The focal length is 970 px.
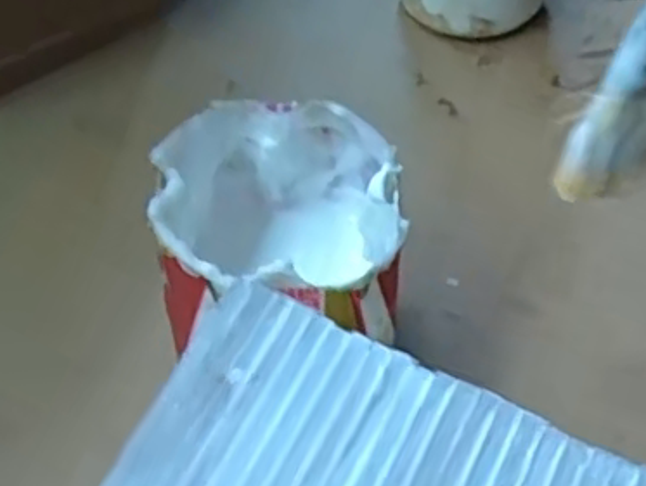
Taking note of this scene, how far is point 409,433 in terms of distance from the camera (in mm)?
207

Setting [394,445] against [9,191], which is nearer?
[394,445]

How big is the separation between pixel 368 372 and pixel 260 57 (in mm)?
226

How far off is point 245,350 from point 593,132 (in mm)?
88

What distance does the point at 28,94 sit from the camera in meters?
0.388

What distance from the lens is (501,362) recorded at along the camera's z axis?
323mm

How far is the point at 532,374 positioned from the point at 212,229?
0.114m

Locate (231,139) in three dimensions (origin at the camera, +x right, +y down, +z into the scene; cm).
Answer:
(-2.7, -3.1, 28.9)

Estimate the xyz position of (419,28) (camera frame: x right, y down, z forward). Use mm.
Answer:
(41, -91, 414)

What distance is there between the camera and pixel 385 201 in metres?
0.265

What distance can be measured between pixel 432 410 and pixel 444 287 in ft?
0.423

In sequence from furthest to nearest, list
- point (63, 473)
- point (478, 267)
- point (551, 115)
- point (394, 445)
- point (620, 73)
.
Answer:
point (551, 115) → point (478, 267) → point (63, 473) → point (394, 445) → point (620, 73)

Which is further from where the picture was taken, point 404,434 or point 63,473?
point 63,473

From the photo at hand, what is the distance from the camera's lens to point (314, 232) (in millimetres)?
316

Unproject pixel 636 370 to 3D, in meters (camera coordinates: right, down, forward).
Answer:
(0.100, 0.041, 0.318)

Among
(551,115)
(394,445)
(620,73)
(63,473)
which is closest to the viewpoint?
(620,73)

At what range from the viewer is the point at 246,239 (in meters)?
0.312

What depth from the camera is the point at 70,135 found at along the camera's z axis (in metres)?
0.384

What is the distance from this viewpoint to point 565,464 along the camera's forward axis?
0.202 meters

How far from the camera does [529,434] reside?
206 mm

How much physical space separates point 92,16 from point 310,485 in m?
0.250

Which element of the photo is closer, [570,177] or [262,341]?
[570,177]

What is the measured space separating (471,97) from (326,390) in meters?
0.213
